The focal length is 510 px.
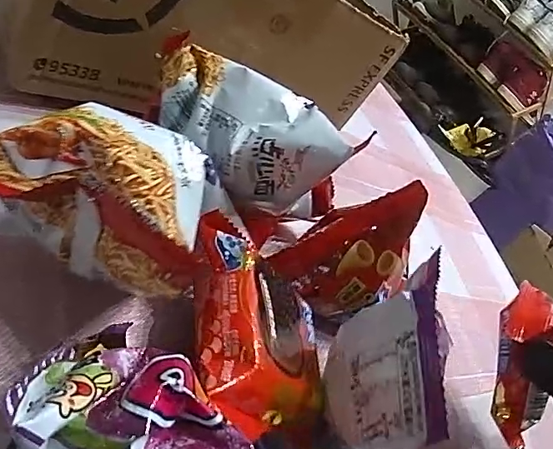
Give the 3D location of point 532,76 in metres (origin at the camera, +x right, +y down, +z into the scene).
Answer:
(1.068, -0.633, 1.861)

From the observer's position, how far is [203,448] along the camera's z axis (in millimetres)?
104

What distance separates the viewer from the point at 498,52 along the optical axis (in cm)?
197.5

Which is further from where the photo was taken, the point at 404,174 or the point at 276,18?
the point at 404,174

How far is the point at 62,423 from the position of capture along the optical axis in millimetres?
95

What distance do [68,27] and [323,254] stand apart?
15.2cm

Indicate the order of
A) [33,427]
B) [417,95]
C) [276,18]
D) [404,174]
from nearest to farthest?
[33,427] < [276,18] < [404,174] < [417,95]

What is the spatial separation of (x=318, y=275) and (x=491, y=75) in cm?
209.7

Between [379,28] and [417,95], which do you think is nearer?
[379,28]

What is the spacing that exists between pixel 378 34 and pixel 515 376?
0.192 m

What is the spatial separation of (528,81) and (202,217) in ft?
6.923

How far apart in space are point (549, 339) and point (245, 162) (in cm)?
17.5

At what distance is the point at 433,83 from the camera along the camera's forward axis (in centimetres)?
229.1

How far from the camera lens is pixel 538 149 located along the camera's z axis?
5.626 ft

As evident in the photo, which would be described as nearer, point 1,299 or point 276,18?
point 1,299

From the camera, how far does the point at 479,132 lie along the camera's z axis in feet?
5.220

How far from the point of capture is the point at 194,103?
18.6 centimetres

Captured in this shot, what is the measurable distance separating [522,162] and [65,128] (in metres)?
1.912

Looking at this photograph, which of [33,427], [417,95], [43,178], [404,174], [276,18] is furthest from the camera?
[417,95]

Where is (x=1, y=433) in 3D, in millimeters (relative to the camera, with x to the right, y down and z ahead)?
(-81, 62, 128)

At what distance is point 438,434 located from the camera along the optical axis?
126 mm

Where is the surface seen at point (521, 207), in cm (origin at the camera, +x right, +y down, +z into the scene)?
(91.1, -9.9, 174.9)

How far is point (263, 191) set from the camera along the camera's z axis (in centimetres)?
19.3
